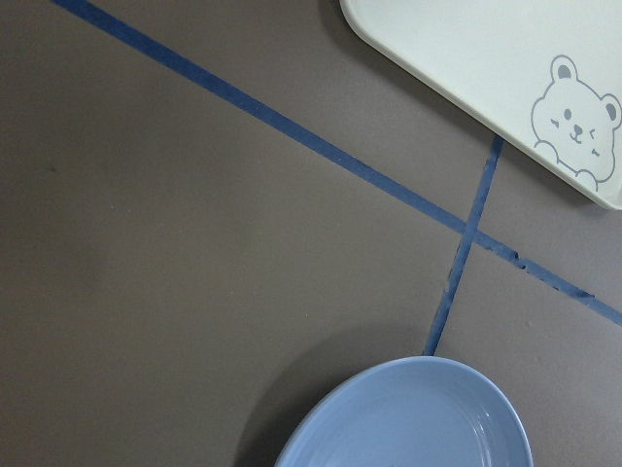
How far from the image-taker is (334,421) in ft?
0.873

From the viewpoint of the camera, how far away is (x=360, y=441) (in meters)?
0.279

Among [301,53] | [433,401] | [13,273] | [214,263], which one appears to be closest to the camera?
[13,273]

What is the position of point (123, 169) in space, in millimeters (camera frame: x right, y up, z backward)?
(-98, 34, -237)

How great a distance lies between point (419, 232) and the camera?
1.014 feet

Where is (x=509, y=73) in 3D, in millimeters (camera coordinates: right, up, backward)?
(149, 121, -337)

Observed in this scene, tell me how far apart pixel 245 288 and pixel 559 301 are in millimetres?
258

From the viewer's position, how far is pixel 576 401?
36.7cm

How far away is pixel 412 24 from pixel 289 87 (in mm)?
101

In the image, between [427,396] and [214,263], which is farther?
[427,396]

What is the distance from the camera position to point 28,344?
0.716 ft

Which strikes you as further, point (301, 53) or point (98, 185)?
point (301, 53)

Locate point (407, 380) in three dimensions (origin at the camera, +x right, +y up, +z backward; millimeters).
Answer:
(61, -92, -285)

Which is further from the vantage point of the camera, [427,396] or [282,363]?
[427,396]

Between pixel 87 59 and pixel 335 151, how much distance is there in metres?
0.145

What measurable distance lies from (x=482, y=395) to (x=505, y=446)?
0.156 ft

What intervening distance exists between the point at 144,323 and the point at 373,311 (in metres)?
0.140

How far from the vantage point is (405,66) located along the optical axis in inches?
11.85

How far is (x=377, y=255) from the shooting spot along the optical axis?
0.296m

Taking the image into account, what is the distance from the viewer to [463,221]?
1.061ft

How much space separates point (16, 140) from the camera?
0.718 feet

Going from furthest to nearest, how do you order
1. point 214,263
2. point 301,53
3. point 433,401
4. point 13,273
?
point 433,401 > point 301,53 > point 214,263 > point 13,273
